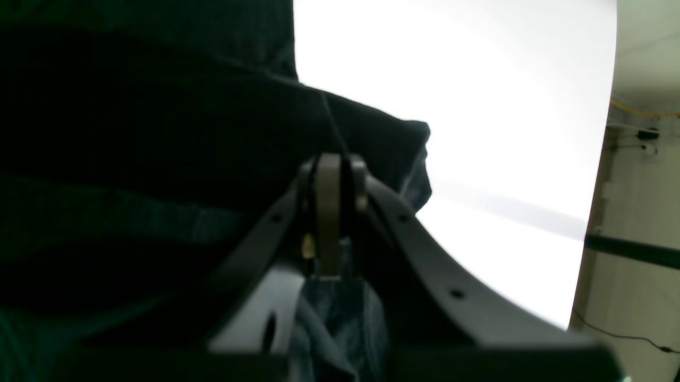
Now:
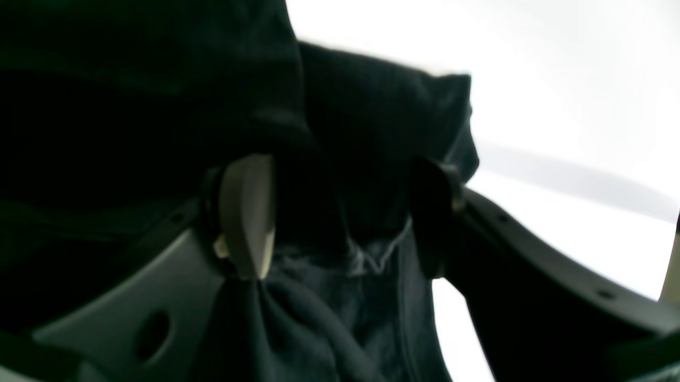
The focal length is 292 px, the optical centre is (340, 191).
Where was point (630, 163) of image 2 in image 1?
[546, 189]
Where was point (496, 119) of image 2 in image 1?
[441, 151]
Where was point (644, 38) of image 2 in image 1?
[552, 93]
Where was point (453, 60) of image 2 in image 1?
[407, 104]
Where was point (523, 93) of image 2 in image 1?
[461, 132]
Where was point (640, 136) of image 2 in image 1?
[552, 167]
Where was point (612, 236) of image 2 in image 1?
[535, 248]
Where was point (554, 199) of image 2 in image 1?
[487, 216]
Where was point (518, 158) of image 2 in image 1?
[458, 183]
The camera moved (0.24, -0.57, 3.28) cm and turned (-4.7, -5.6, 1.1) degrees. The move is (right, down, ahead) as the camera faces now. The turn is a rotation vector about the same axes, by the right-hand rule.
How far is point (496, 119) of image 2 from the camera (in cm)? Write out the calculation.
Same point in image 1: (441, 151)
Lens distortion: small
Without the rotation = (441, 151) rotated by (4.7, 5.6, -1.1) degrees = (475, 122)
Parallax in x = 475 − 496 = -21 px
Pixels from centre = 475 − 340 = 135 px
Depth = (focal length × move right − pixels from centre × move ahead) ÷ parallax = (292 × 0.24 − 135 × 3.28) ÷ (-21) = (70.08 − 442.8) ÷ (-21) = -372.72 ÷ (-21) = 17.7 cm
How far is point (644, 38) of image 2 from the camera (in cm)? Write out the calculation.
Same point in image 1: (552, 93)
Lens distortion: too large to triangulate
Estimated depth ≈ 18.4 cm
